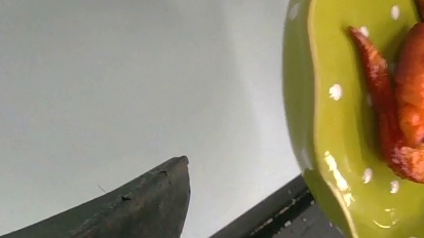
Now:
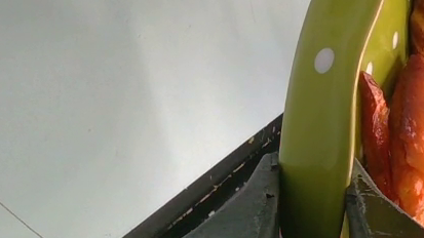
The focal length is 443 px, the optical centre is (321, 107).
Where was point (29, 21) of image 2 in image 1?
[138, 62]
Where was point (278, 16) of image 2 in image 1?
hidden
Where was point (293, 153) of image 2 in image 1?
moved
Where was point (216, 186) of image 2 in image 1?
[292, 199]
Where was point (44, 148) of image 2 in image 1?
[147, 161]
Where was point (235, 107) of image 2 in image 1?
hidden
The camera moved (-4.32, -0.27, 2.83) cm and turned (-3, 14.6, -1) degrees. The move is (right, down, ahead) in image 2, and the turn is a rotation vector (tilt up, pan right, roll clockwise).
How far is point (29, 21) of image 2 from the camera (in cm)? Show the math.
In image 1: (138, 62)
Lens distortion: small
Corrected for the turn = (138, 62) rotated by (3, -14.6, 1) degrees = (-14, 24)
Shift in x = -14 - 29 = -43 px
Pixels from centre = -14 - 321 = -335 px
Depth = (focal length * move right - pixels from centre * move ahead) / shift = (443 * (-4.32) - (-335) * 2.83) / (-43) = (-1913.76 - (-948.05)) / (-43) = -965.71 / (-43) = 22.5 cm
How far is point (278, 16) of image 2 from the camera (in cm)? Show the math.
In image 1: hidden, so can't triangulate
Depth ≈ 45.5 cm
